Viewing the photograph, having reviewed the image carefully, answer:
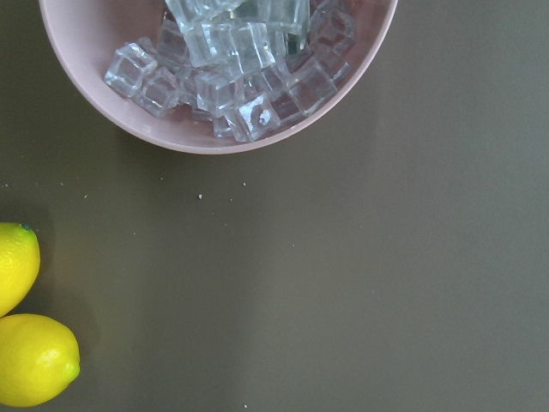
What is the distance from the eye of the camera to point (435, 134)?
29.5 cm

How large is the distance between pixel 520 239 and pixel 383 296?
10.9 centimetres

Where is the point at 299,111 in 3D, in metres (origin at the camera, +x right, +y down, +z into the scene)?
(0.014, -0.055, 0.235)

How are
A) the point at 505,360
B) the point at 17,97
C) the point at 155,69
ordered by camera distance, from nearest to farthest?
1. the point at 155,69
2. the point at 505,360
3. the point at 17,97

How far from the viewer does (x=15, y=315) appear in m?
0.318

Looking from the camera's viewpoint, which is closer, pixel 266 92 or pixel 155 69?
pixel 266 92

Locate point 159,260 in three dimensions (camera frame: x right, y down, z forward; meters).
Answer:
(-0.097, 0.047, 0.332)

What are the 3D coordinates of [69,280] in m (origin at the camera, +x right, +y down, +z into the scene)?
(-0.178, 0.065, 0.343)

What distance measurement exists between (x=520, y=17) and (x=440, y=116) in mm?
86

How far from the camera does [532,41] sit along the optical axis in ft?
0.921

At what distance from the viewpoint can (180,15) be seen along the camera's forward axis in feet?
0.749

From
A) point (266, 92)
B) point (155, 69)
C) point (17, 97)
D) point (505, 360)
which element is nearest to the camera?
point (266, 92)

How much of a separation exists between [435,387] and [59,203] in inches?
13.52

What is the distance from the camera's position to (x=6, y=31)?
0.330 meters

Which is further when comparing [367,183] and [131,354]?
[131,354]

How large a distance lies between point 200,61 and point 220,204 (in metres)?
0.122

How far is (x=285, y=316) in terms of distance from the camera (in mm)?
323

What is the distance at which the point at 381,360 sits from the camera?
1.037 ft

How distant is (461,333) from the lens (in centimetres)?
30.6

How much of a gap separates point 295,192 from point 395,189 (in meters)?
0.076

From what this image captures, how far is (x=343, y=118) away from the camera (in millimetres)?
302

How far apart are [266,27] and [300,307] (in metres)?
0.209

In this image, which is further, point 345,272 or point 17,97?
point 17,97
